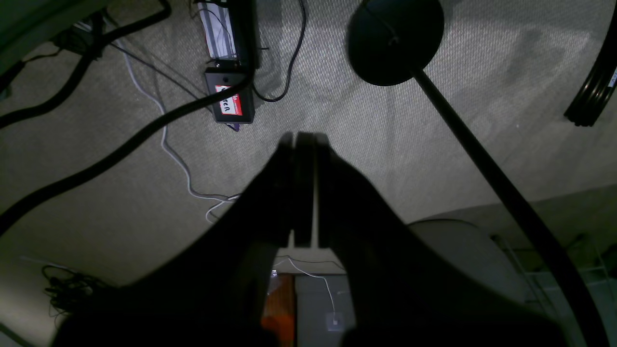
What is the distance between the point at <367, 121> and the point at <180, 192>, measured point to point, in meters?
About 0.661 meters

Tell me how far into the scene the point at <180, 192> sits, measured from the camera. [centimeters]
About 90.4 centimeters

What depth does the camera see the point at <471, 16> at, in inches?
About 21.0 inches

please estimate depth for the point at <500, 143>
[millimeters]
About 762 millimeters

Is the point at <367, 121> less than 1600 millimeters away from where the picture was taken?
Yes

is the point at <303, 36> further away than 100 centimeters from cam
No

